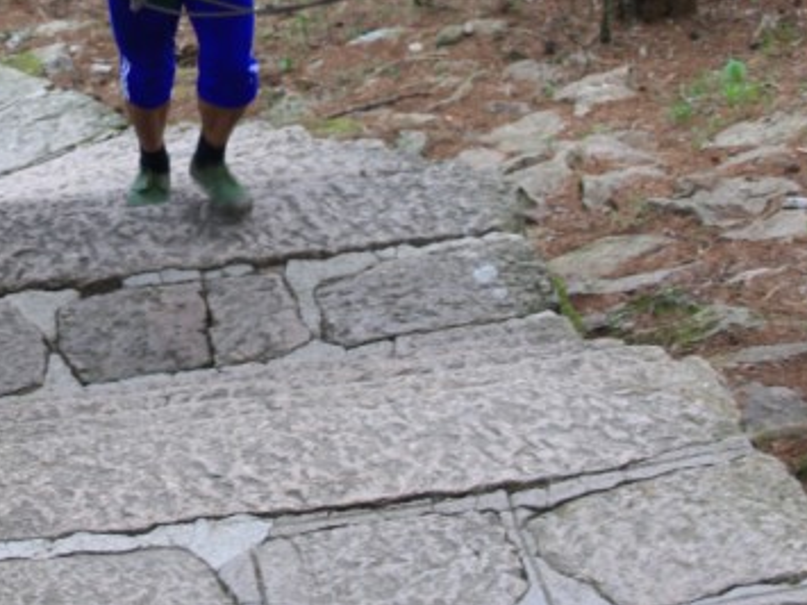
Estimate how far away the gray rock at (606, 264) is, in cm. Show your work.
Edge pixels: (556, 283), (665, 237)
Real span ~ 34.7 cm
Apparent span = sqrt((665 - 556)**2 + (283 - 237)**2) = 118 px
Focal length ~ 1850 px
Distance from the camera = focal length * real span / apparent span = 1850 * 34.7 / 118 = 544.0 cm
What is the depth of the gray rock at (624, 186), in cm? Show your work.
Edge pixels: (579, 197), (662, 178)
Real span ~ 27.9 cm
Apparent span = sqrt((662 - 579)**2 + (197 - 178)**2) = 85 px
Distance from the camera = focal length * real span / apparent span = 1850 * 27.9 / 85 = 607.2 cm
